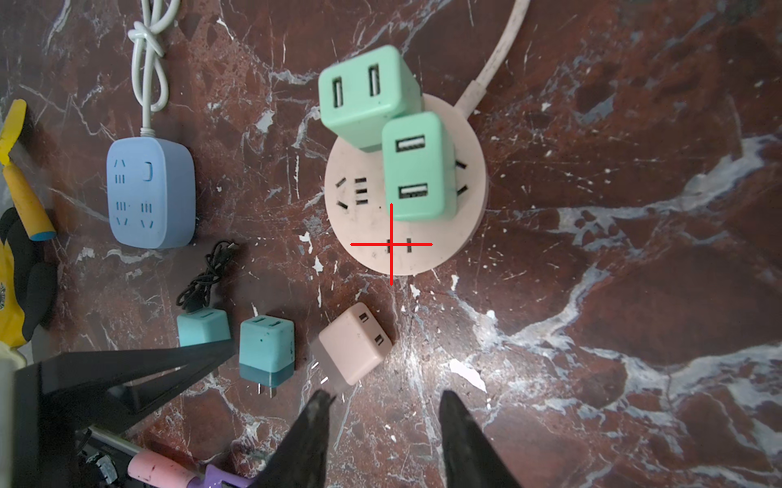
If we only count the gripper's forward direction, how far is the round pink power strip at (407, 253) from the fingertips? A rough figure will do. 3 inches
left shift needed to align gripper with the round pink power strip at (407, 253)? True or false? false
